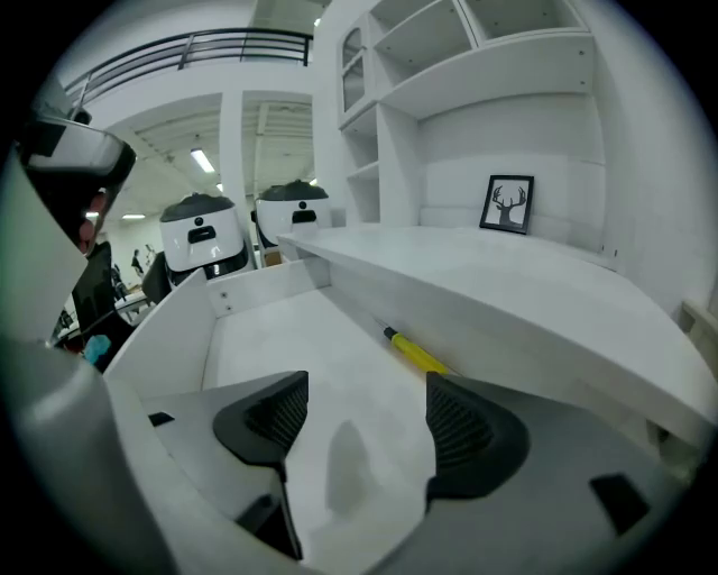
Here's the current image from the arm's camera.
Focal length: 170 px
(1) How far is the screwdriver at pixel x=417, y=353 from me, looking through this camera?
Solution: approx. 20.4 centimeters
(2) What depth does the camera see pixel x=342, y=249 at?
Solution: approx. 21.4 centimeters
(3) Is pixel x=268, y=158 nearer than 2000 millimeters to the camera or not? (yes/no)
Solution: no
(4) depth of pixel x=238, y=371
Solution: approx. 19.0 centimeters
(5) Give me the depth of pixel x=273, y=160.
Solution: approx. 315.6 centimeters
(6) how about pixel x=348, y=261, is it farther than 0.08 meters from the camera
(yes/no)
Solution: yes
